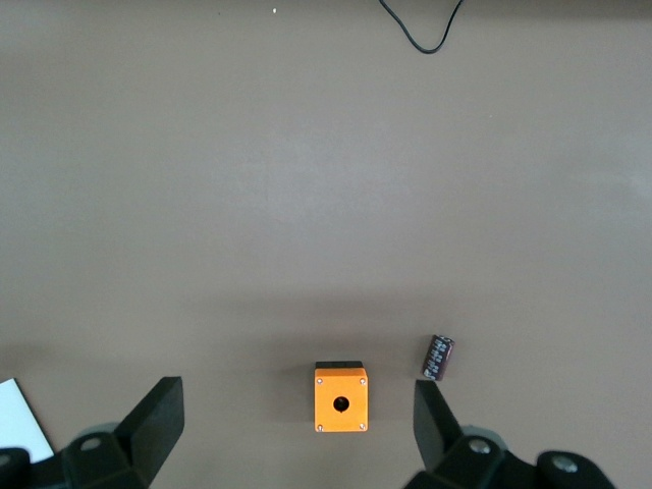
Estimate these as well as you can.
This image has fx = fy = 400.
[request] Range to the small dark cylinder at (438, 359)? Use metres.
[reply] 0.579
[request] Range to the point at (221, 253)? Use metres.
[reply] 0.583
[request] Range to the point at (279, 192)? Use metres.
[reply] 0.582
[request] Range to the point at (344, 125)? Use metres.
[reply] 0.580
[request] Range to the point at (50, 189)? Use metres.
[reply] 0.572
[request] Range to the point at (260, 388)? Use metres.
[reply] 0.594
